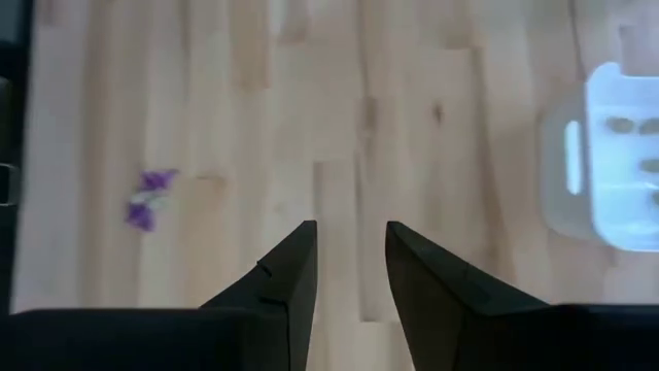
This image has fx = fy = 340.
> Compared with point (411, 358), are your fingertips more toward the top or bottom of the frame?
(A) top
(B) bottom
A
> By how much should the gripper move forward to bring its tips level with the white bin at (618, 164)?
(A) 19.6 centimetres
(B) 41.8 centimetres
A
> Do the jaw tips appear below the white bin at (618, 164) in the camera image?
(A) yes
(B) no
A
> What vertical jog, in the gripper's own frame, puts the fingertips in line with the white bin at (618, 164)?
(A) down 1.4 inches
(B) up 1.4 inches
A
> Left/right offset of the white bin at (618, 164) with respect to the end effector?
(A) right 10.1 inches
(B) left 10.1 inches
A
